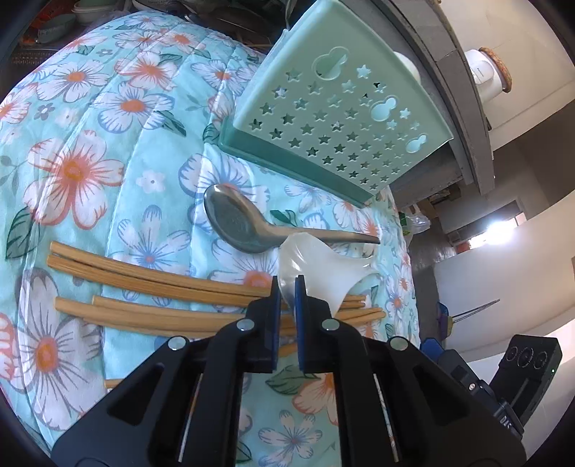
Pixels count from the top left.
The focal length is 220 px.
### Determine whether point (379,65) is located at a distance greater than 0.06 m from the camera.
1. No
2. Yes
2. Yes

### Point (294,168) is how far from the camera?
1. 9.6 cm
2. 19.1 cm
2. 19.1 cm

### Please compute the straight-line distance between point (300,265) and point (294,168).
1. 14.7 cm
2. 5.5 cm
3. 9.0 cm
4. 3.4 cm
3. 9.0 cm

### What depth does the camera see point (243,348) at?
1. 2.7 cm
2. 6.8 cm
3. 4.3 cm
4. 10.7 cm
2. 6.8 cm

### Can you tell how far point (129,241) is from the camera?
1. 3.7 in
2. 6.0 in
1. 3.7 in

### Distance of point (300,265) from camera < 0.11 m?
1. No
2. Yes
1. No

